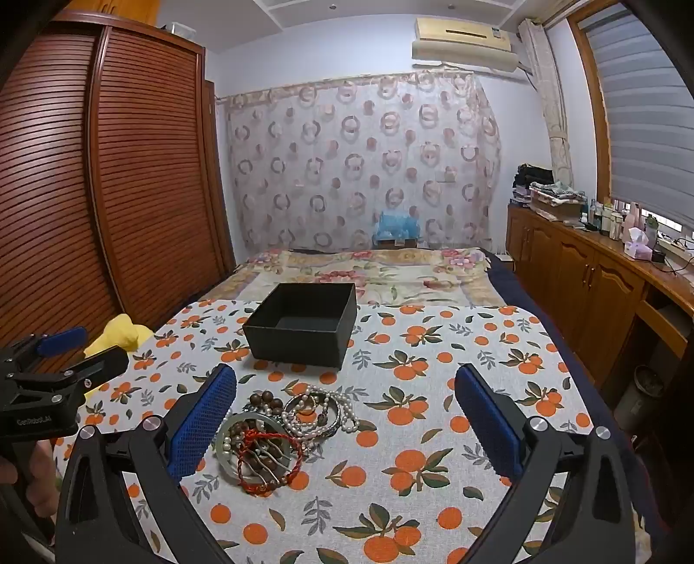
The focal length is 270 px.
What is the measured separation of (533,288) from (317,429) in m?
1.915

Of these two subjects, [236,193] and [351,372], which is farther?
[236,193]

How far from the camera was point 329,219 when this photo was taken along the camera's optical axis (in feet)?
7.169

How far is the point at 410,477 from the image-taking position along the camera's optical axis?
0.186m

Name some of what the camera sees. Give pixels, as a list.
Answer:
- red cord bracelet [268,460]

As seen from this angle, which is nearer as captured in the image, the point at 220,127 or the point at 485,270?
the point at 485,270

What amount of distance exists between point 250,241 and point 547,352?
244.6 cm

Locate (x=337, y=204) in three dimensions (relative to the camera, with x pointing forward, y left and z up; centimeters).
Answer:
(212.5, 6.5, 72.6)

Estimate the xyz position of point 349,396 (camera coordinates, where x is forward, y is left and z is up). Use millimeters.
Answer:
(282, -4, -116)

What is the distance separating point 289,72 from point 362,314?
91.25 inches

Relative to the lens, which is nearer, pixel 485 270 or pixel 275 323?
pixel 275 323

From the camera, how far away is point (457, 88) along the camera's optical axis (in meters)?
1.525

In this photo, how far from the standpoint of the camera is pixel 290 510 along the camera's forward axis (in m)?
0.165

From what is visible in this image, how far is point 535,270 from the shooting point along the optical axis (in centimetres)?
152.6

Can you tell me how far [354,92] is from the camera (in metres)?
1.690

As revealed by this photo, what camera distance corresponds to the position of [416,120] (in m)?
1.729

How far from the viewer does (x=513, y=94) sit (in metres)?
1.424

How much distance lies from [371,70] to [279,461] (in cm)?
240.0
